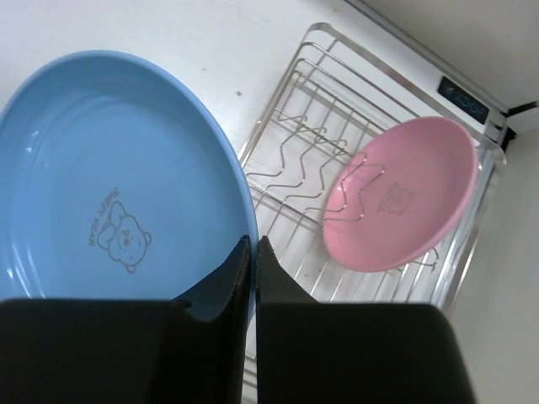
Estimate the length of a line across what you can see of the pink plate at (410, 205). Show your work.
Physical size ≈ 19.0 cm
Edge pixels: (336, 260), (466, 130)
Size in the image = √((466 − 336)² + (260 − 130)²) = 184 px
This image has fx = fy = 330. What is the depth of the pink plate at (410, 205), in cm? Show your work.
Depth = focal length × physical size / size in the image = 330 × 19.0 / 184 = 34.1 cm
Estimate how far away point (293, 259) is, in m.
0.454
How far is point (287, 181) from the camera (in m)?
0.456
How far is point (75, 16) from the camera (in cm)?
39.8
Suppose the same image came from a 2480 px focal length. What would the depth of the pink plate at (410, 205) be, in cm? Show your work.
Depth = focal length × physical size / size in the image = 2480 × 19.0 / 184 = 256.1 cm
